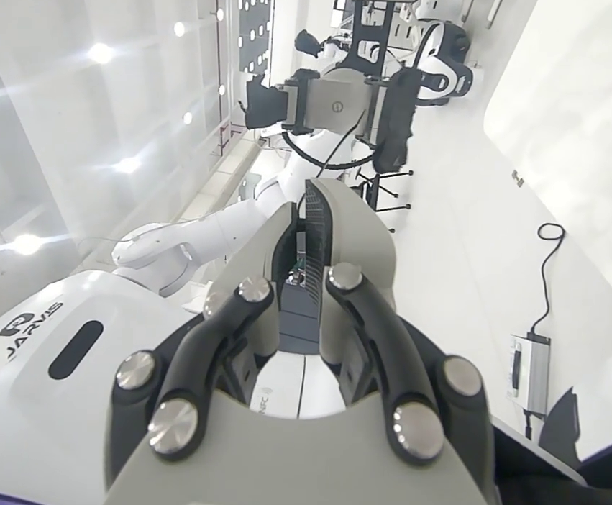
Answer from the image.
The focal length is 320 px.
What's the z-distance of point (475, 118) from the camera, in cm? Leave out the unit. 218.8
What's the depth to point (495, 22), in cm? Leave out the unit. 205.6
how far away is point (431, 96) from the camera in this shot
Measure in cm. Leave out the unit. 233.1
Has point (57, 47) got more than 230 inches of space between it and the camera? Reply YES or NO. NO
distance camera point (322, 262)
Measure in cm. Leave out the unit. 10.4
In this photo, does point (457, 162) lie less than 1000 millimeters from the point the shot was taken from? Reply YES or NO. NO
